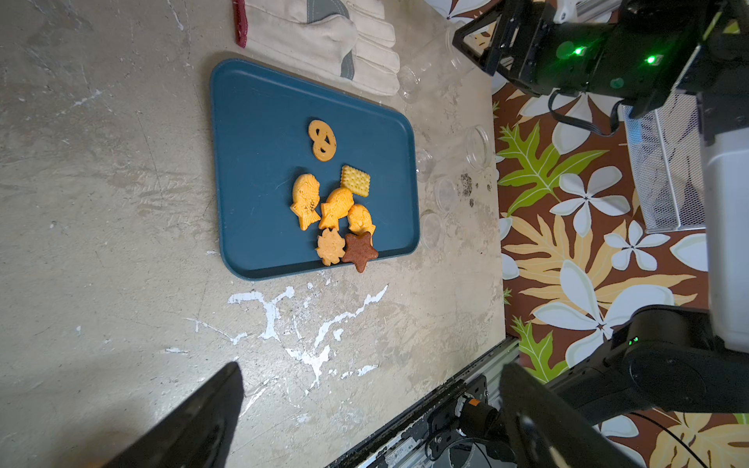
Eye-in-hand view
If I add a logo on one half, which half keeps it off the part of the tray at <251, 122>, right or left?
Right.

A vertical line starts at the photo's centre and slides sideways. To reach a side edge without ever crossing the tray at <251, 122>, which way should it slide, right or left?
Right.

